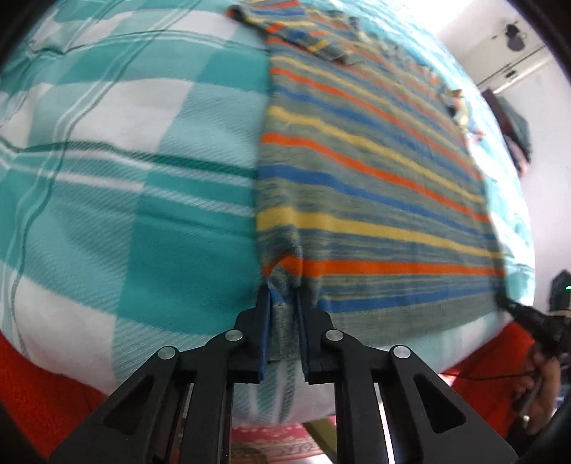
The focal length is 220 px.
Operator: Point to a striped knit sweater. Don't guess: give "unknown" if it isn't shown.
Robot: (364, 185)
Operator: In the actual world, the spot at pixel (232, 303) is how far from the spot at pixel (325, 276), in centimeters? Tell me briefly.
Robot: 5.3 centimeters or so.
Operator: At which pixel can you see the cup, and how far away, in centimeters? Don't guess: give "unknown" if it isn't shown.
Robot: unknown
